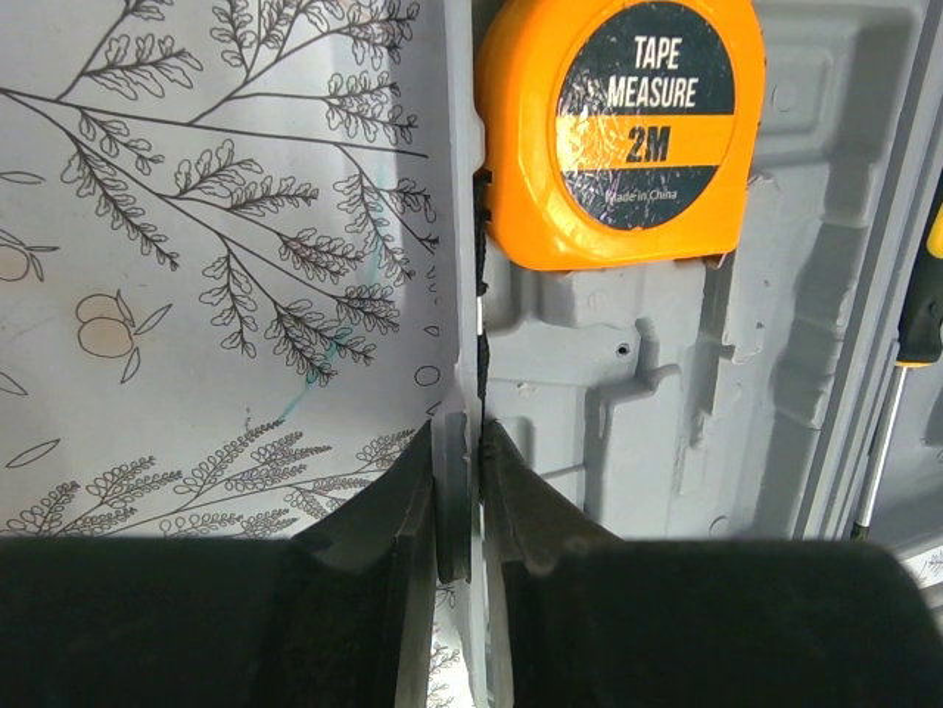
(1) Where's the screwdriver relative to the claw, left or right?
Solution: right
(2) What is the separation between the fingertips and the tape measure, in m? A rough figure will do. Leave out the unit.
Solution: 0.08
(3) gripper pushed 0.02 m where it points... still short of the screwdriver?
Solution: Yes.
